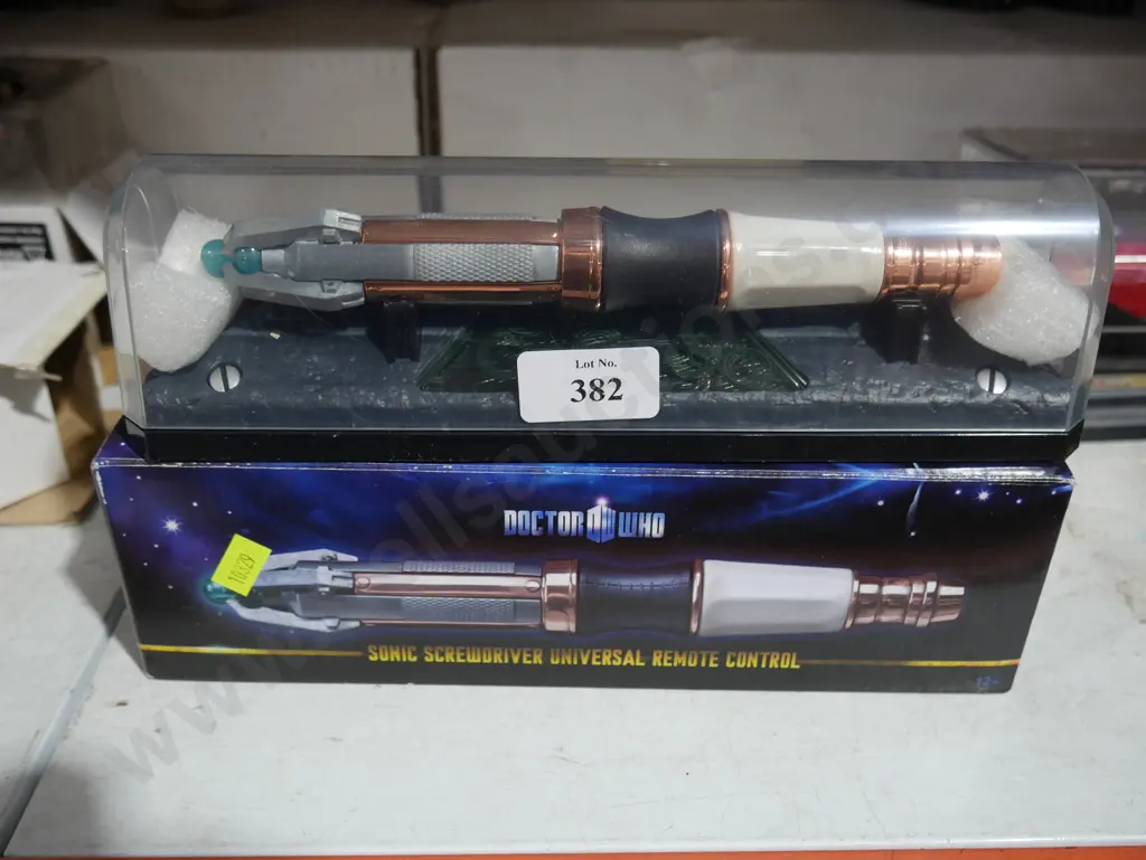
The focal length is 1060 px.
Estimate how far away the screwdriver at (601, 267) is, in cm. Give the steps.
Edges: (199, 257), (1002, 257)
Physical size across the view ≈ 22.3 cm
Size in the image = 1002 - 199 = 803 px
Depth = focal length × physical size / size in the image = 1060 × 22.3 / 803 = 29.4 cm
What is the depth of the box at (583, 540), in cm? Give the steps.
Edges: (116, 552), (1044, 589)
Physical size across the view ≈ 29.4 cm
Size in the image = √((1044 - 116)² + (589 - 552)²) = 929 px
Depth = focal length × physical size / size in the image = 1060 × 29.4 / 929 = 33.5 cm
